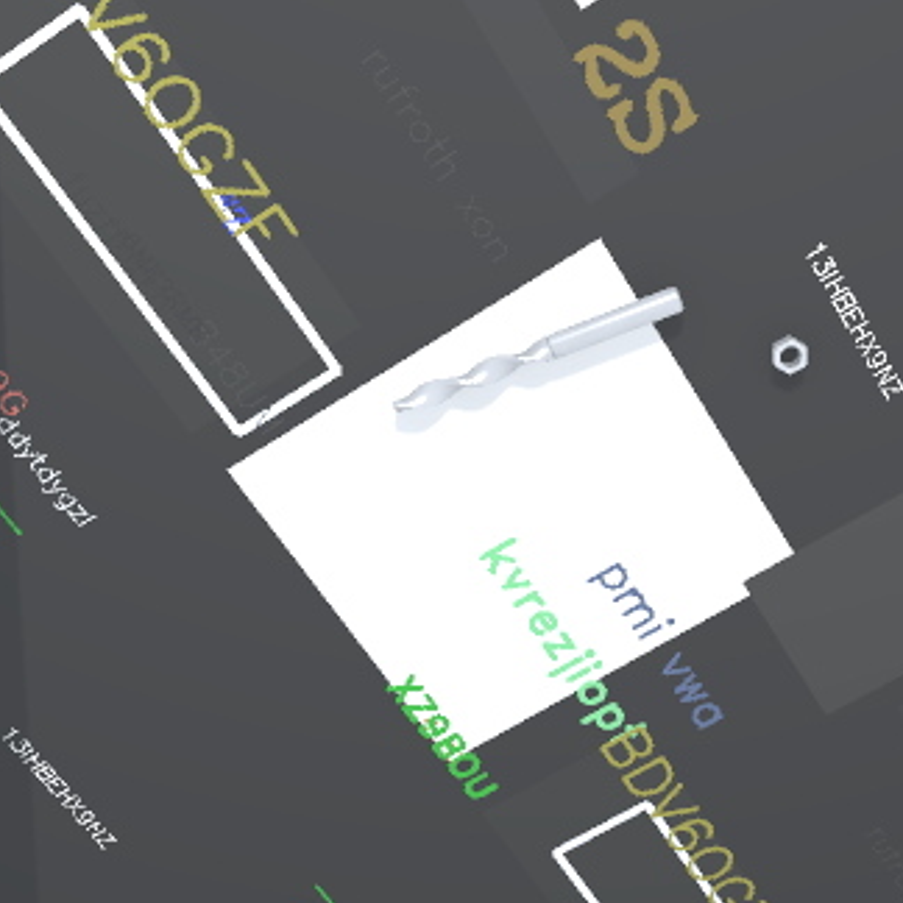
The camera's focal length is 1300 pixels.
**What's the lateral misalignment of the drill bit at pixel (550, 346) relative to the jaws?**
Right by 0.4 centimetres

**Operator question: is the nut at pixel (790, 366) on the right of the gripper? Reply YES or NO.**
YES

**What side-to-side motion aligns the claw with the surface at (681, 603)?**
Right by 4.6 centimetres

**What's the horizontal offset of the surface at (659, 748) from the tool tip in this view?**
Right by 4.1 centimetres

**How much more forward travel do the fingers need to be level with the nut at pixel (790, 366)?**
28.9 centimetres

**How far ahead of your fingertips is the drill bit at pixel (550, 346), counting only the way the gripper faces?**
28.4 centimetres

